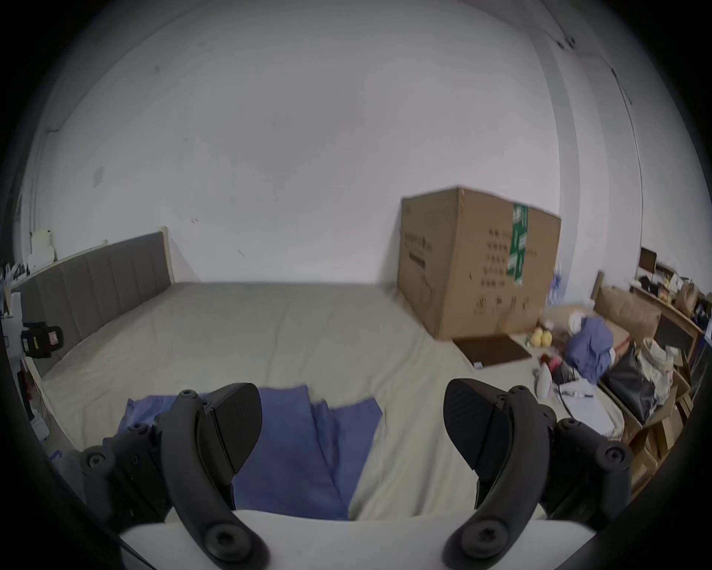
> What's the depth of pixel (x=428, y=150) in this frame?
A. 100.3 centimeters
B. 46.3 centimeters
A
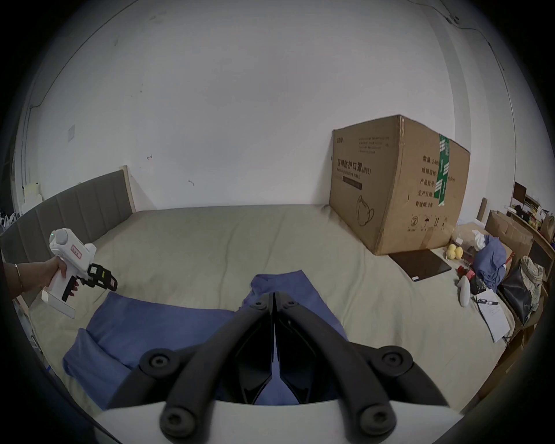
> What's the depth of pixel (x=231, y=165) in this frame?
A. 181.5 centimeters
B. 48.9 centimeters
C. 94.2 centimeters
C
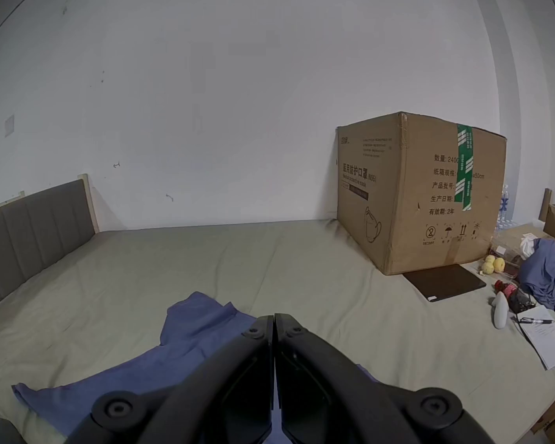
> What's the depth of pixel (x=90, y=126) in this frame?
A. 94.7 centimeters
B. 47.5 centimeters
A
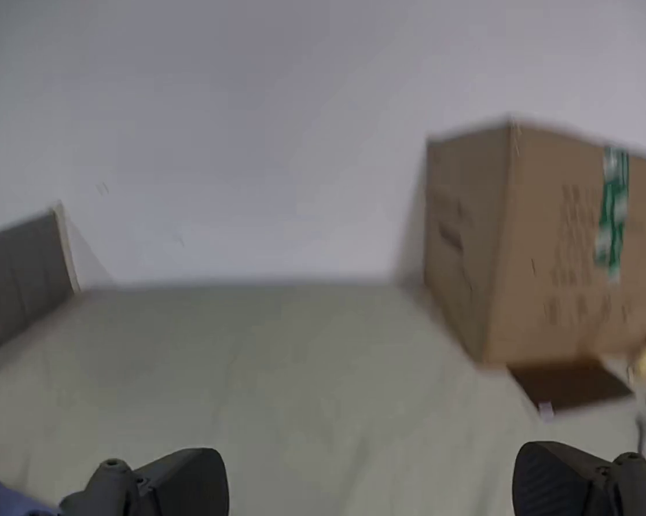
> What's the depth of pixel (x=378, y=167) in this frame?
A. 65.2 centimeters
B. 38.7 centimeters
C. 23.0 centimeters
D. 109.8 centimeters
D
